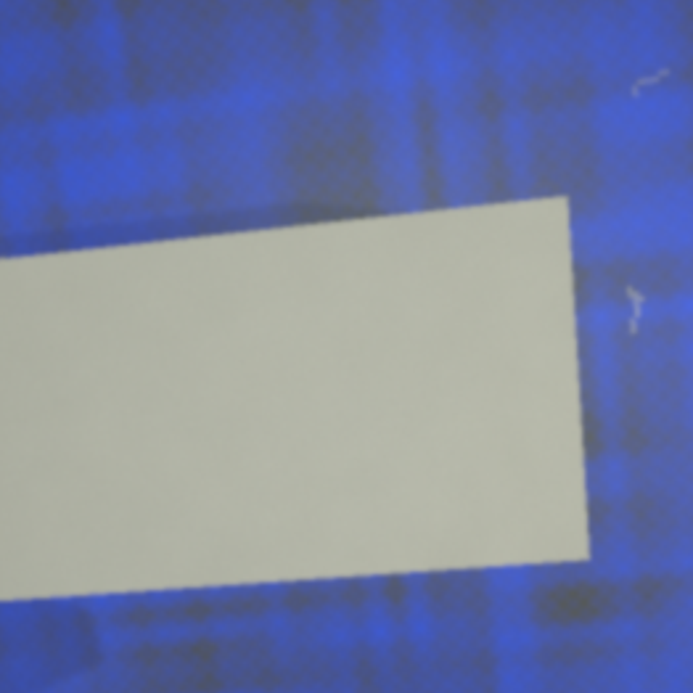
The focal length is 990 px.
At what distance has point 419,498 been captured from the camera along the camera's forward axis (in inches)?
3.84

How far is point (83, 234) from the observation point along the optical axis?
0.421ft

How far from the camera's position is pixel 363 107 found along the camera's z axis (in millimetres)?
125

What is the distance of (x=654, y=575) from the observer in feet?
0.402

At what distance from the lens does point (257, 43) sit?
4.95 inches

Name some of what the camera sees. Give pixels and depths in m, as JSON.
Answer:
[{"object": "block", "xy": [239, 406], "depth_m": 0.099}]
